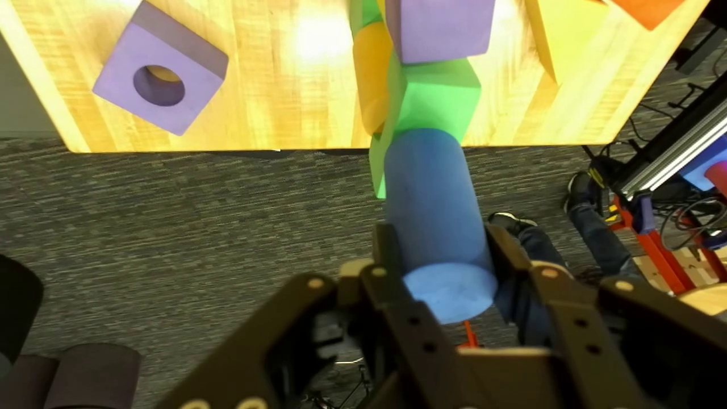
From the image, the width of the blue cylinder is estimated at 1.3 inches.
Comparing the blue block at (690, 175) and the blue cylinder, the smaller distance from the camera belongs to the blue cylinder.
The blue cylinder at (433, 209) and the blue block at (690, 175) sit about 29.5 inches from each other.
